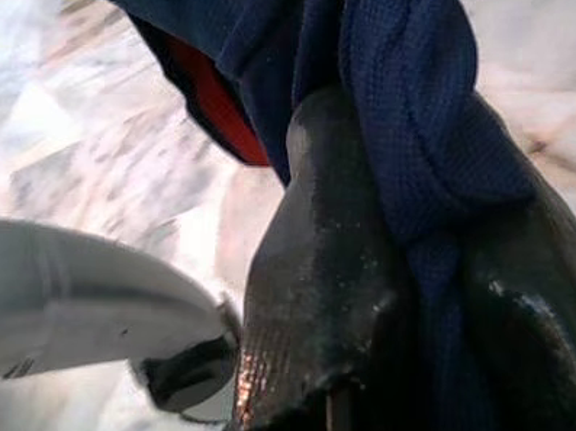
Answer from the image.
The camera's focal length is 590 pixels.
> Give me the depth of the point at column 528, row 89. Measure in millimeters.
907
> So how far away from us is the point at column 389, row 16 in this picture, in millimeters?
61
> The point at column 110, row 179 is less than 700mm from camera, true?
No
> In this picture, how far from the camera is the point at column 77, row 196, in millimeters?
1145
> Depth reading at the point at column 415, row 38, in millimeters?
59
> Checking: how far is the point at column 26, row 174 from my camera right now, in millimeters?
1226
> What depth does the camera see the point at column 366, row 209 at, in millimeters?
61
